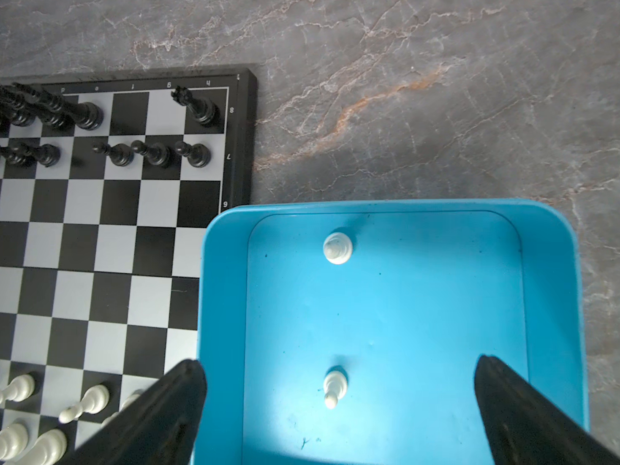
Want the blue tray at pixel 458,281 closer to the image centre? Push it from which side, right or left?
Right
Which side of the white pawn at pixel 92,404 is its far side from the gripper, left or right, as the camera sees it?
Left
In an image editor, if I drag the white pawn at pixel 92,404 horizontally until it overlaps the gripper, which direction, right or left, do I drag?
Right
